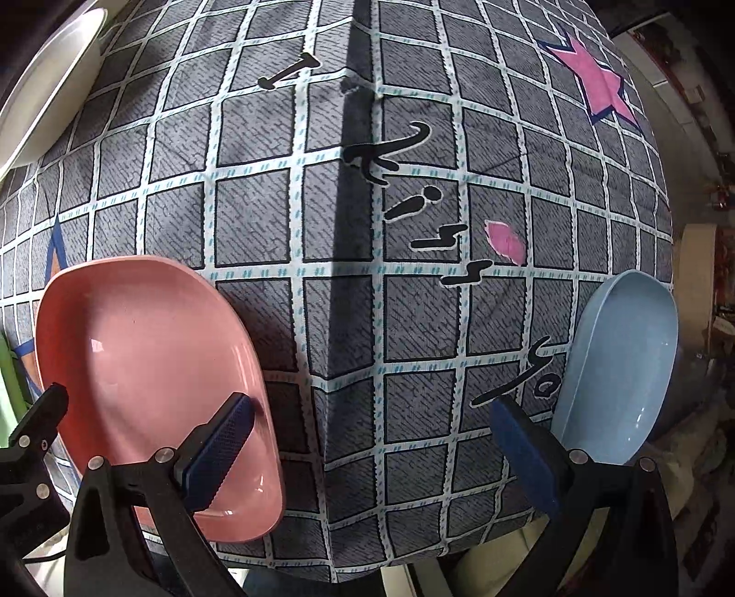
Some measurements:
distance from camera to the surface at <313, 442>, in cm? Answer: 12.3cm.
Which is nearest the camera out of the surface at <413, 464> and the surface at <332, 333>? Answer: The surface at <332, 333>.
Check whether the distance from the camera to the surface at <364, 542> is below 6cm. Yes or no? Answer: No.
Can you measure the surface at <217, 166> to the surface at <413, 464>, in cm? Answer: 17.6cm.
